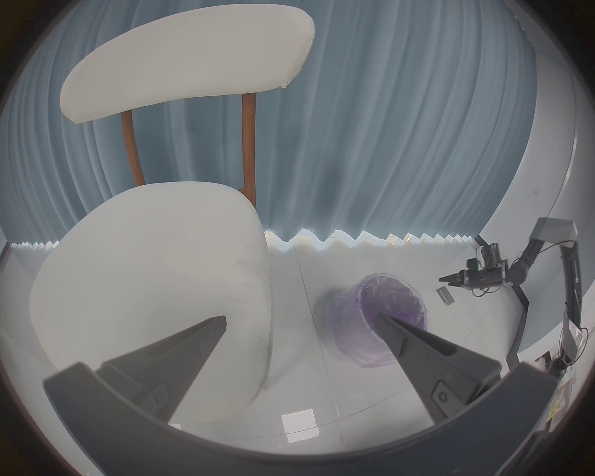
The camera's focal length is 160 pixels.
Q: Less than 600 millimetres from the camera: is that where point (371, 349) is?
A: yes
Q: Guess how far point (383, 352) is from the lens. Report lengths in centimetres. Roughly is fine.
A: 31
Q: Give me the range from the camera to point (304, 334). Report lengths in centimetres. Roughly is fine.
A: 51
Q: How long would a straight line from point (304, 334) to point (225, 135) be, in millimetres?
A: 745
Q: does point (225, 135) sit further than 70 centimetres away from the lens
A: no
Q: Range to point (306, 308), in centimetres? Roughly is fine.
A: 59
